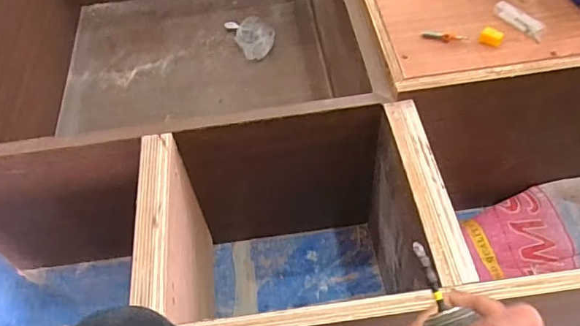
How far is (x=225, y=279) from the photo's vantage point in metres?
0.870

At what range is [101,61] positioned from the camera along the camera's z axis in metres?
1.180

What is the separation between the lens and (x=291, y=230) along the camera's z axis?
3.004ft

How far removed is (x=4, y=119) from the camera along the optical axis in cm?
85.8

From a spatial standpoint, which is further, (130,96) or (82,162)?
(130,96)

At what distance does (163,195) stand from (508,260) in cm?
57.8

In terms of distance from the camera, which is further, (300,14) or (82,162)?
(300,14)

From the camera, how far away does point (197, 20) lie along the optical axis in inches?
49.14

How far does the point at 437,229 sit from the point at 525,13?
36.6 cm

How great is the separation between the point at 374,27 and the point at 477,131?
8.29 inches

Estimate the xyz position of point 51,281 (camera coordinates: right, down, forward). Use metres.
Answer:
(-0.422, 0.210, 0.872)

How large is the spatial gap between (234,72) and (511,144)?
0.613 metres

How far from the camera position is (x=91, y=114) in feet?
3.533

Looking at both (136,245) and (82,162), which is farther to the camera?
(82,162)

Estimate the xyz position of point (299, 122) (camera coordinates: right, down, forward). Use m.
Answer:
(0.013, -0.056, 0.684)

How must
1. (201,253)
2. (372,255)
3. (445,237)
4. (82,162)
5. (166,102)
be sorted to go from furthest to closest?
(166,102)
(372,255)
(201,253)
(82,162)
(445,237)

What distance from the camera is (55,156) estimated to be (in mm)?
681

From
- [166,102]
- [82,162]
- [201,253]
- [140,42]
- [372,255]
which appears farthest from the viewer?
[140,42]

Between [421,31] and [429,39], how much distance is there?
21mm

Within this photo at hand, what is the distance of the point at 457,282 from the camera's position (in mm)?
515

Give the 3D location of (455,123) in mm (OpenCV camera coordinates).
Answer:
(227, -55, 684)

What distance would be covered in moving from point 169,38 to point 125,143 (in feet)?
2.025

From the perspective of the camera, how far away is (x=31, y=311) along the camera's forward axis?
33.28 inches
